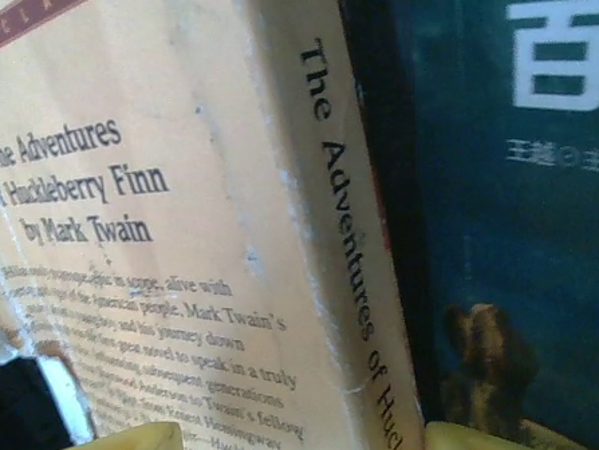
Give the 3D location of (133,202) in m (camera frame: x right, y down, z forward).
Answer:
(-0.027, -0.004, 0.085)

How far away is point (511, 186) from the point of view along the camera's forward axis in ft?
0.223

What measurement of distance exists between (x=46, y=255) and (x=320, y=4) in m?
0.081

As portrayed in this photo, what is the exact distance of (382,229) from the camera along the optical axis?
0.075m

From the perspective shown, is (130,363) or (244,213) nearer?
(244,213)

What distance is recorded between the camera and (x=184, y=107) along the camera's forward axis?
0.070 m

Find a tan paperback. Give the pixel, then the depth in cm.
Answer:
(174, 241), 8.3 cm

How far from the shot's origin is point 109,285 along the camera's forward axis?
0.331ft

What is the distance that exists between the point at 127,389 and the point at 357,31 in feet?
0.288

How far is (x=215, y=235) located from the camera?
77 mm

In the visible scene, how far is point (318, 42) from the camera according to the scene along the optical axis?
6.4 centimetres

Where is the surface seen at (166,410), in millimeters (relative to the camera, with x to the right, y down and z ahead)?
(-28, 39, 108)

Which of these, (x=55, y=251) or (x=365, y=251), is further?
(x=55, y=251)

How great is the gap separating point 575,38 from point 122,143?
6.2 centimetres

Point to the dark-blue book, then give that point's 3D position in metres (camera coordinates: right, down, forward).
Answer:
(563,201), at (0.032, -0.003, 0.063)

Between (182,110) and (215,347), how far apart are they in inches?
1.59

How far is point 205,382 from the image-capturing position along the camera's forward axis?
94 mm

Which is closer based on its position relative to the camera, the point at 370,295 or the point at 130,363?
the point at 370,295

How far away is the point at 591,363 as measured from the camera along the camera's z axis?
68 millimetres
